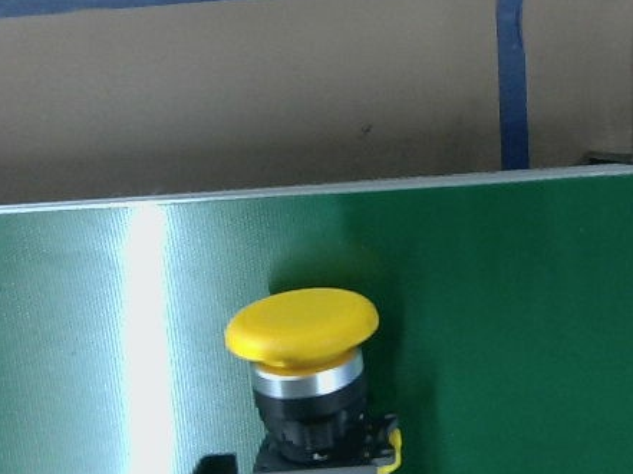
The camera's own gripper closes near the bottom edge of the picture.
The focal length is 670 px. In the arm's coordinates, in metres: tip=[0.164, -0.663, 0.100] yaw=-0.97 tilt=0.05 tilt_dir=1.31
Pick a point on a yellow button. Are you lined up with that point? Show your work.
Yellow button: pixel (296, 329)
Where the gripper would land: (432, 413)
Offset right in the image ≈ -0.035 m
Offset up in the image ≈ 0.031 m
Image right, in the arm's axes = (cos(yaw), sin(yaw)) = (cos(-0.97), sin(-0.97)) = (0.565, -0.825)
Image up, in the arm's axes = (-sin(yaw), cos(yaw)) = (0.825, 0.565)
Move = offset right · image right + offset up · image up = -0.035 · (0.565, -0.825) + 0.031 · (0.825, 0.565) = (0.006, 0.046) m
Goal = tip + move = (0.164, -0.663) + (0.006, 0.046) = (0.170, -0.617) m
Distance to move = √(0.006² + 0.046²) = 0.046 m
Lined up (within 0.02 m)? 0.046 ≥ 0.02, so no
